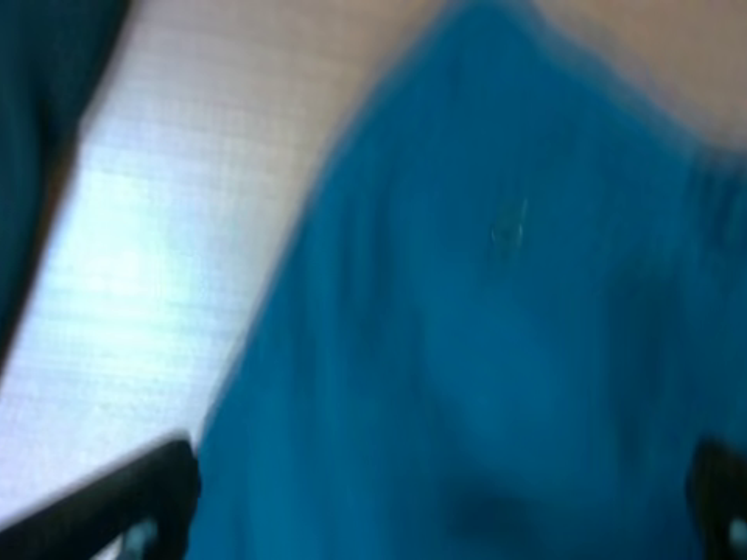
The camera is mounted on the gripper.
<question>Is the gripper lined up with the blue cloth seen at (582,290) to within 3.7 cm?</question>
<answer>no</answer>
<question>distance from camera to the dark garment seen at (30,47)? Roughly is fine.</question>
<answer>about 22 cm</answer>
<question>How far is the dark garment seen at (30,47) laterally from where the fingertips are? Roughly is fine.</question>
<answer>left by 18 cm</answer>
<question>What depth does the camera see the blue cloth seen at (582,290) at? Roughly is fine.</question>
<answer>about 25 cm</answer>
